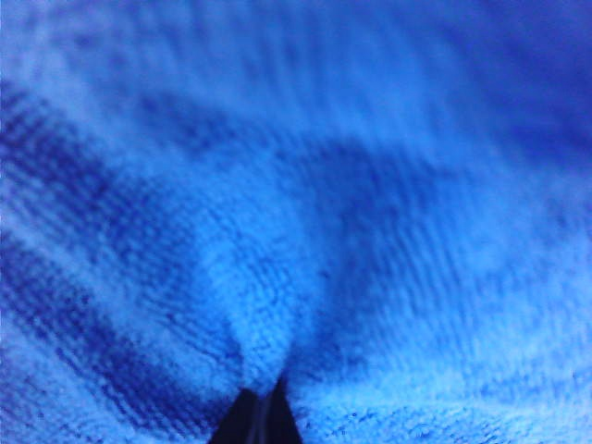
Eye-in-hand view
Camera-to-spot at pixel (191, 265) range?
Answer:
9.3cm
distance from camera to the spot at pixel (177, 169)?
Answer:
8.6cm
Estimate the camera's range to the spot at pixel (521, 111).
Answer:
8.0cm
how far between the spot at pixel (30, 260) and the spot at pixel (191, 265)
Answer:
3.3cm
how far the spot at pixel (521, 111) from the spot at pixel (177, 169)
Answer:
6.8cm
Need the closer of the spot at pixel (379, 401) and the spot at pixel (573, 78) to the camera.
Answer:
The spot at pixel (573, 78)
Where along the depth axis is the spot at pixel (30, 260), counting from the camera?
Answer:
8.9cm
